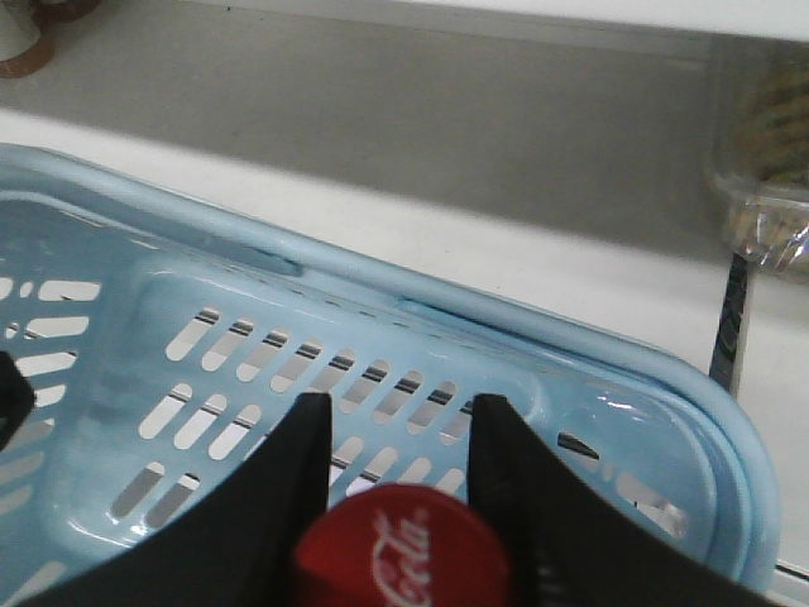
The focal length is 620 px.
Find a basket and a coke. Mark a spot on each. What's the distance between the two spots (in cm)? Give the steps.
Basket: pixel (638, 372), depth ≈ 16.9 cm
Coke: pixel (405, 554), depth ≈ 7.4 cm
Difference in the image plane ≈ 6.4 cm
Depth difference = 16.9 - 7.4 = 9.5 cm
Straight-line distance = √(difference in the image plane² + depth difference²) = √(6.4² + 9.5²) = 11.5 cm
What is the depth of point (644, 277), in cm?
39.7
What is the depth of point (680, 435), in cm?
18.5
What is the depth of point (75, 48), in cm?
69.1
